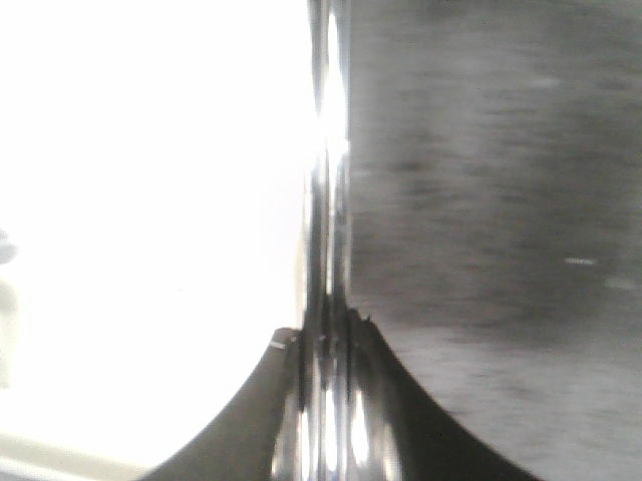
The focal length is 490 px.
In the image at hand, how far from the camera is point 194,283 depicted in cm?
16.4

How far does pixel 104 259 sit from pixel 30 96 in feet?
0.184

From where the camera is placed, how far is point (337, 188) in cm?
15.6

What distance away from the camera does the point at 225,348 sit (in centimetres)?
16.8

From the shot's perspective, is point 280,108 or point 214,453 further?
point 280,108

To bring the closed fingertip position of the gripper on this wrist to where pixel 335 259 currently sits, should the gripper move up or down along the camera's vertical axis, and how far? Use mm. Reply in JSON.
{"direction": "up", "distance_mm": 24}

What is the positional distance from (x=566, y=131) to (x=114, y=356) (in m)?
0.164

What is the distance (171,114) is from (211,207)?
3.1 centimetres

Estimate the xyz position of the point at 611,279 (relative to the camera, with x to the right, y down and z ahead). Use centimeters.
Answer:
(9.2, 1.6, 15.6)

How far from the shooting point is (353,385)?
100 millimetres

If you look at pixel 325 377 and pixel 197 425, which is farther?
pixel 197 425

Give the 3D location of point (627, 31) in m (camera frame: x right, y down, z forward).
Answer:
(0.087, -0.055, 0.139)

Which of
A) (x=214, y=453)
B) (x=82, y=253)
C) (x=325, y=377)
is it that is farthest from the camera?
(x=82, y=253)

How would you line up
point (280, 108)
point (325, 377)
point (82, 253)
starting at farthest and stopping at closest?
point (82, 253) → point (280, 108) → point (325, 377)

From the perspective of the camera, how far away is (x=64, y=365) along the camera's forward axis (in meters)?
0.178

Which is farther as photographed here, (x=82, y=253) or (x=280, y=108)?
(x=82, y=253)

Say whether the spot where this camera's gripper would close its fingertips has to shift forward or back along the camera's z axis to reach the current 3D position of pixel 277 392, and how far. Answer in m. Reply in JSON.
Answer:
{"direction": "back", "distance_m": 0.033}

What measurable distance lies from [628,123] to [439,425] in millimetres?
118

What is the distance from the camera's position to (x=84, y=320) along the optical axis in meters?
0.172

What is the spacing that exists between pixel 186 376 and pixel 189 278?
0.119 feet

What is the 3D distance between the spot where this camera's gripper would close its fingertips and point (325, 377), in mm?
8

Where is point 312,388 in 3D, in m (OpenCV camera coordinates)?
(-0.001, 0.039, 0.120)

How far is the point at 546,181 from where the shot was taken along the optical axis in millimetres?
151

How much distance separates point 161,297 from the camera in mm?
166

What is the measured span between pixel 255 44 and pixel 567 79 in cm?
9.1

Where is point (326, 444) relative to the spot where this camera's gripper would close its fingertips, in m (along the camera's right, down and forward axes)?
(-0.001, 0.019, 0.001)

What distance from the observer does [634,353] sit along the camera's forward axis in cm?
16.2
